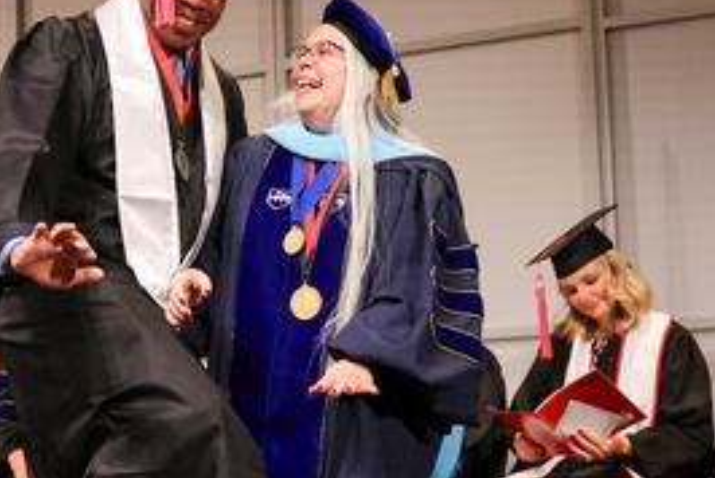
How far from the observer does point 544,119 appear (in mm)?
6510

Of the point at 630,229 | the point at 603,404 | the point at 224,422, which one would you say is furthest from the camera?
the point at 630,229

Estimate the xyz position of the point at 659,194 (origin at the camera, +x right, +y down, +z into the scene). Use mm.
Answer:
(1137, -164, 6287)

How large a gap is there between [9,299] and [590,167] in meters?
3.82

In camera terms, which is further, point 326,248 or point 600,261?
point 600,261

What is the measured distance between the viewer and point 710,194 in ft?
20.4

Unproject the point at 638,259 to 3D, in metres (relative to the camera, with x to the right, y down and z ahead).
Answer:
(1.06, 0.08, 6.28)

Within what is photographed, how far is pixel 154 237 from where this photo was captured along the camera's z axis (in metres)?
2.99

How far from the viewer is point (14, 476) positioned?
5.35m

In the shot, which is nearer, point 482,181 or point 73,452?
point 73,452

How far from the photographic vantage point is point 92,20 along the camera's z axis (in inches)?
123

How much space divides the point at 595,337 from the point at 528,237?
1.49m

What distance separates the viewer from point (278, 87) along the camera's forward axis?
688cm

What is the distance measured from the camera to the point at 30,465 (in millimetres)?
2908

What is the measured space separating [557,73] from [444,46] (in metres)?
0.48

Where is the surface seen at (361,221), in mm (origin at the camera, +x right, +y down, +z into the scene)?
(7, -32, 3032)

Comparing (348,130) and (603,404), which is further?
(603,404)

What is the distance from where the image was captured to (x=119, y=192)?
9.82ft

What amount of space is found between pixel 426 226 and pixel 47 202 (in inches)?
27.7

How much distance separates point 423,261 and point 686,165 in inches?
136

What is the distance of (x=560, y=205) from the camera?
21.1 ft

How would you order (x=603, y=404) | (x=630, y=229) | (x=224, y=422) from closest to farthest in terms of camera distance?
(x=224, y=422), (x=603, y=404), (x=630, y=229)

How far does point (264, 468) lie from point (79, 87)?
784 mm
